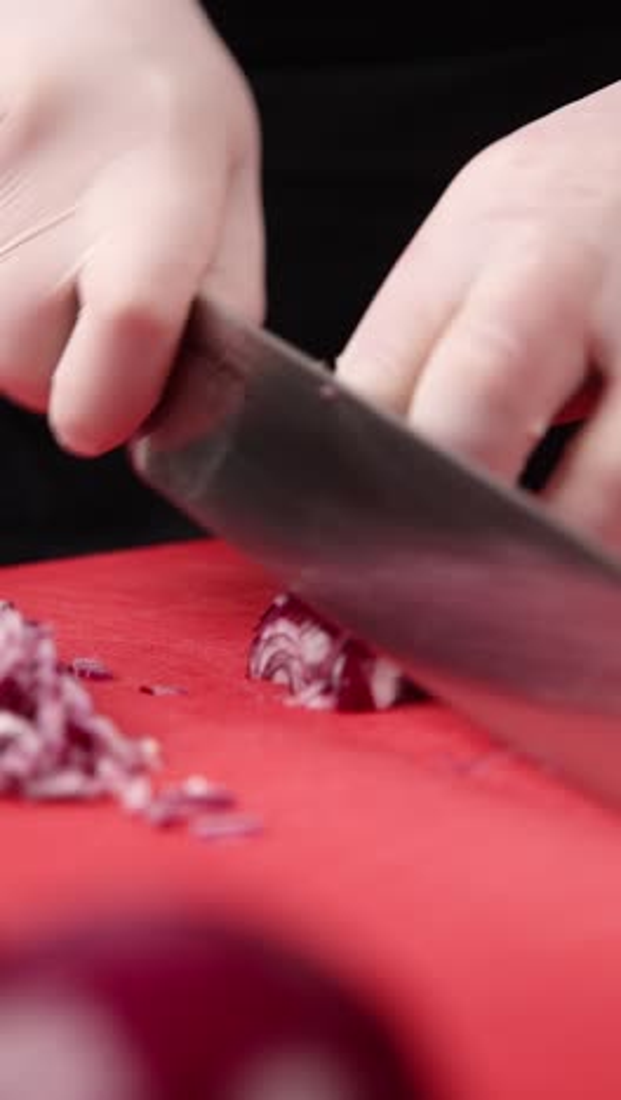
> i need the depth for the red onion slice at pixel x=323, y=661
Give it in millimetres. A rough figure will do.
About 583 mm.
